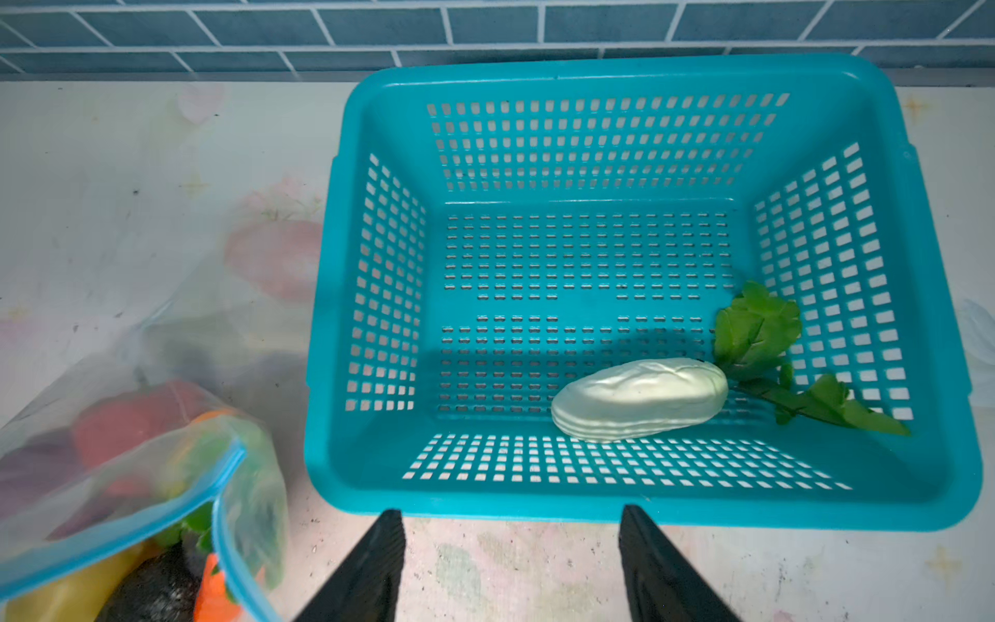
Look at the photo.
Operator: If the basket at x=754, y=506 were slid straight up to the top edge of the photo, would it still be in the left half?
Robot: No.
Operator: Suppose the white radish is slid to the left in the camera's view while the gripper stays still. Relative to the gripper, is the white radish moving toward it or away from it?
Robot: Toward it.
